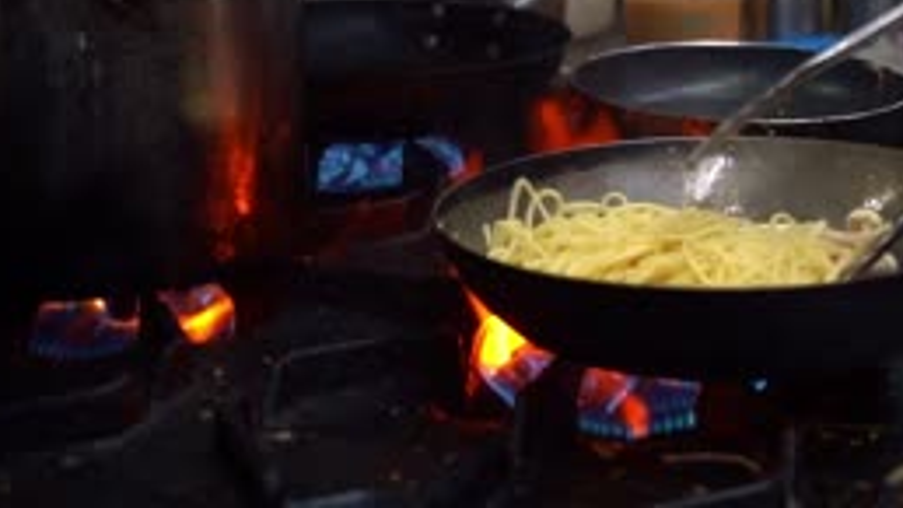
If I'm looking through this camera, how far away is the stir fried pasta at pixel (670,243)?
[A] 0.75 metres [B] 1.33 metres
[B] 1.33 metres
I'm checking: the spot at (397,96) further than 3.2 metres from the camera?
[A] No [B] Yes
[A] No
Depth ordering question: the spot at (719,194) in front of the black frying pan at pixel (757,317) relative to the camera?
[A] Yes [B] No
[B] No
